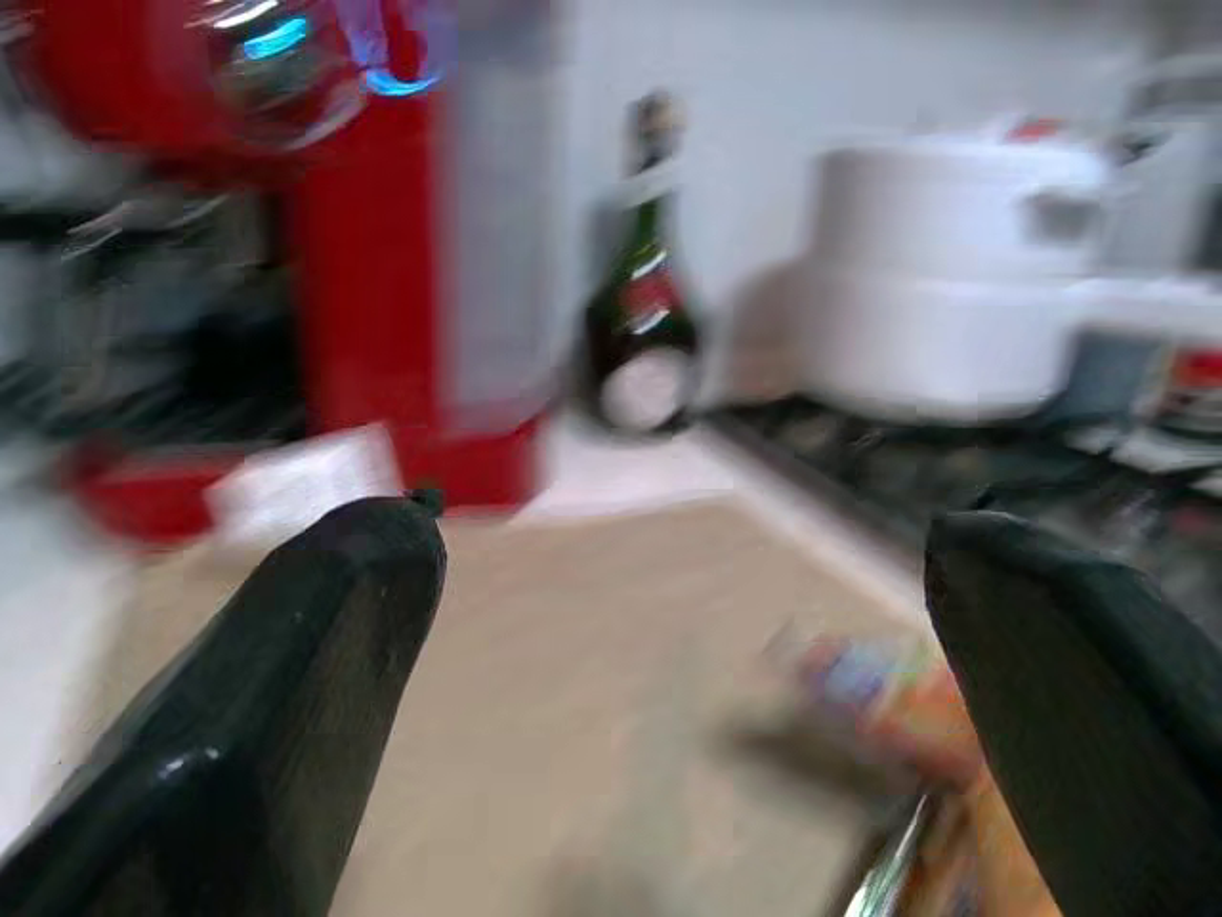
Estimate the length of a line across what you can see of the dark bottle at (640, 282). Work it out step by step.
Physical size ~ 22.0 cm
Edge pixels: (640, 104), (640, 434)
Size in pixels = 434 - 104 = 330 px
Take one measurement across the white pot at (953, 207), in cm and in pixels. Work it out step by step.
Physical size ~ 16.6 cm
Edge pixels: (820, 201), (1101, 215)
Size in pixels = sqrt((1101 - 820)**2 + (215 - 201)**2) = 281 px
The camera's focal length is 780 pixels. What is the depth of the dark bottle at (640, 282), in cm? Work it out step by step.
Depth = focal length * physical size / size in pixels = 780 * 22.0 / 330 = 52.0 cm
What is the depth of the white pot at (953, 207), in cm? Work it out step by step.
Depth = focal length * physical size / size in pixels = 780 * 16.6 / 281 = 46.1 cm
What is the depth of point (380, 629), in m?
0.079
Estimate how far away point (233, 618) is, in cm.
6.6
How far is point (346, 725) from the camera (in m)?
0.071
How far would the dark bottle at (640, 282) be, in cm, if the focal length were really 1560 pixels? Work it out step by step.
Depth = focal length * physical size / size in pixels = 1560 * 22.0 / 330 = 104.0 cm
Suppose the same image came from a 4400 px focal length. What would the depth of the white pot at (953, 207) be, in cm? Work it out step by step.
Depth = focal length * physical size / size in pixels = 4400 * 16.6 / 281 = 259.9 cm
